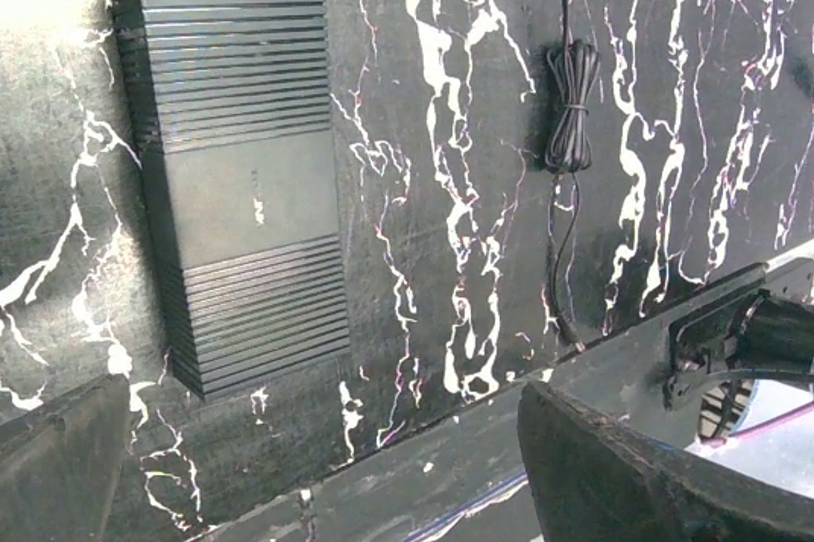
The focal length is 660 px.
**Would you say the adapter @ (220, 40) is left or right of the gripper? Tell me briefly.**
To line up with the adapter @ (220, 40), the gripper must shift left.

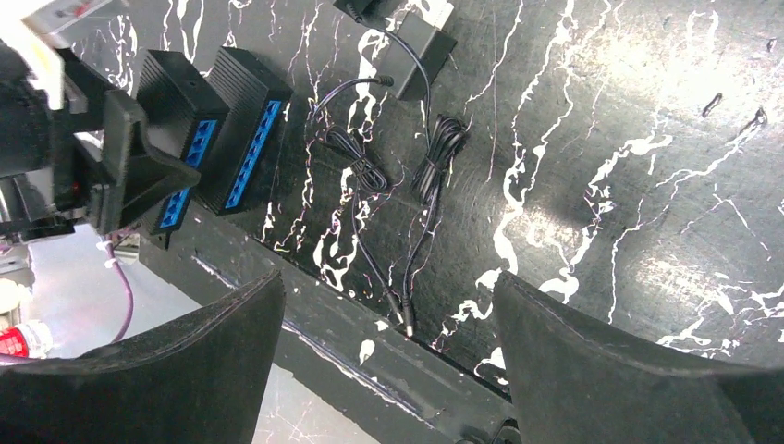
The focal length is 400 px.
**Would you say the larger ribbed black housing @ (251, 90) is left or right of the gripper? Tell me briefly.**
To line up with the larger ribbed black housing @ (251, 90), the gripper must shift left.

